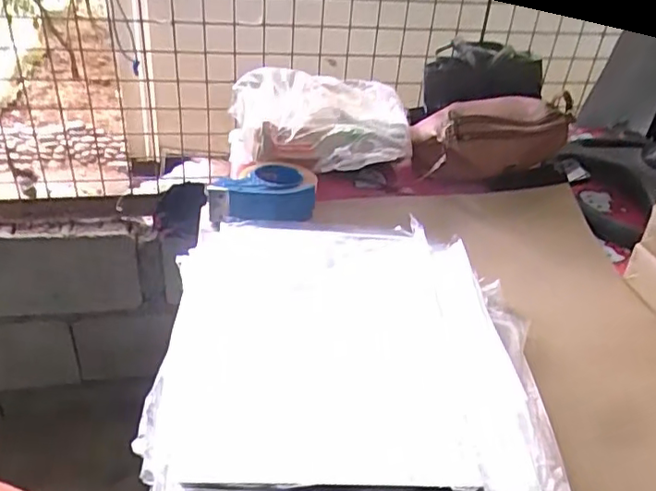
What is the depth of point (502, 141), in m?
0.992
